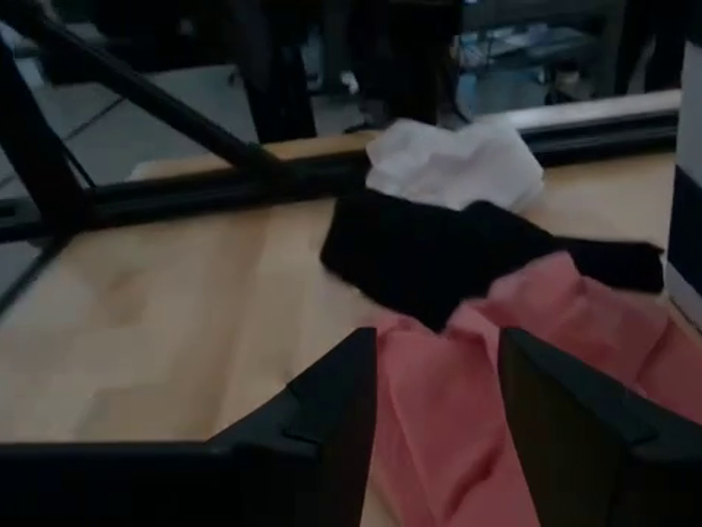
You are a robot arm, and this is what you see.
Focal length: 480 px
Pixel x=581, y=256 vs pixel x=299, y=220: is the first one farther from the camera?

no

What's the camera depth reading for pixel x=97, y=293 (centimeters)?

42.0 cm

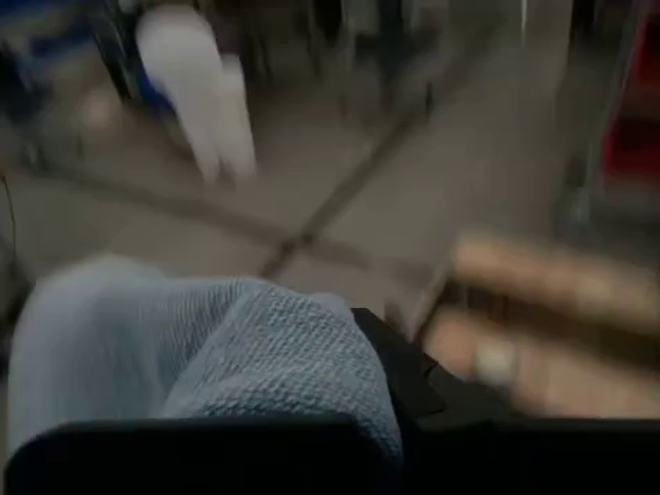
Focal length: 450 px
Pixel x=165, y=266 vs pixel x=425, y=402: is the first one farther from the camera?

yes

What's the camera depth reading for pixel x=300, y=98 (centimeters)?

375.2 cm

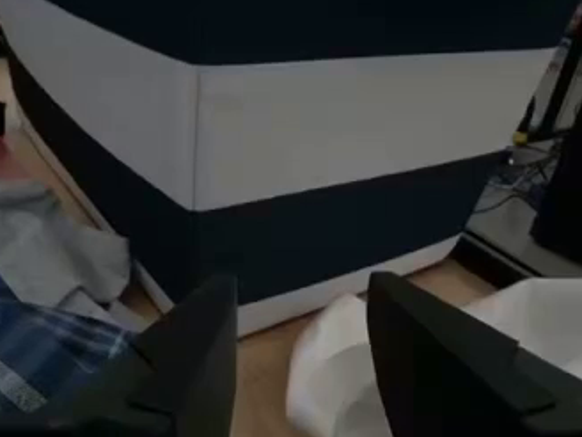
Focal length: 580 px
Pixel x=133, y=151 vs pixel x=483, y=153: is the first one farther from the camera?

no

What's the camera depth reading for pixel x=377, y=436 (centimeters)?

13.0 cm

